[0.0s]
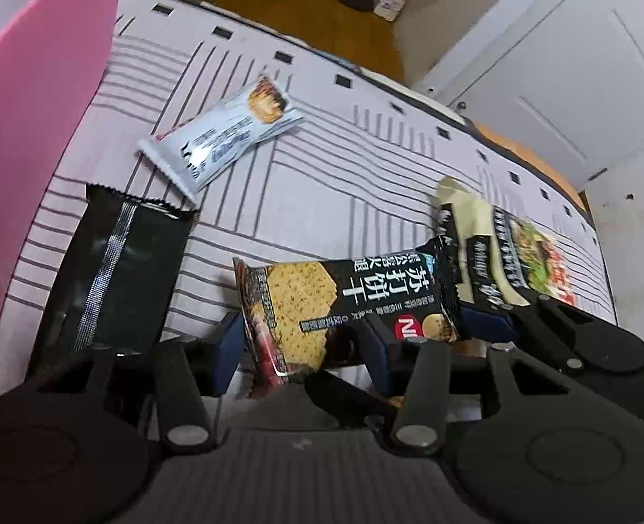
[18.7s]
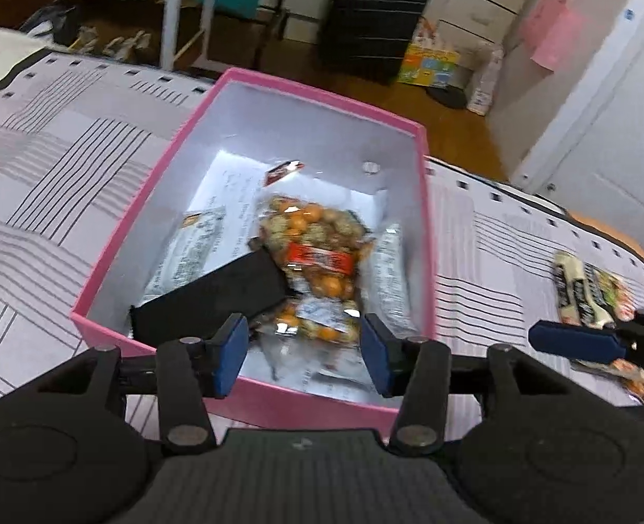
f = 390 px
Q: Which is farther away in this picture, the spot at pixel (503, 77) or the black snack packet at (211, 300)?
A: spot at pixel (503, 77)
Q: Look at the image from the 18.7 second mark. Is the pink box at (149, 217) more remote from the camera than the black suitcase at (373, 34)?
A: no
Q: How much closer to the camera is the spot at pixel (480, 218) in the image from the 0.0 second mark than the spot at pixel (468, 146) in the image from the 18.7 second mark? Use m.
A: 1.212
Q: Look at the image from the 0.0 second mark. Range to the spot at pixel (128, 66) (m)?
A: 0.215
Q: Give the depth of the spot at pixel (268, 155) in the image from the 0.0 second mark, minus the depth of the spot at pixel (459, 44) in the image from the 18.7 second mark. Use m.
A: -1.305
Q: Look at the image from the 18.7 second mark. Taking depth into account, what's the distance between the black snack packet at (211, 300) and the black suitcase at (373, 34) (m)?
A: 1.451
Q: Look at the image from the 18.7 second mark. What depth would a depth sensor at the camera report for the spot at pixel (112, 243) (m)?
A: 0.212
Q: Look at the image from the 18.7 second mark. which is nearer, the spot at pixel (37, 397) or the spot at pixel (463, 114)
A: spot at pixel (37, 397)
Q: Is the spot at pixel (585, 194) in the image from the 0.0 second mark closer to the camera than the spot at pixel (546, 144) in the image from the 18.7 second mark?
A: no
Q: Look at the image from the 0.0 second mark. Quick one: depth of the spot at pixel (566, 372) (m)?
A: 0.140
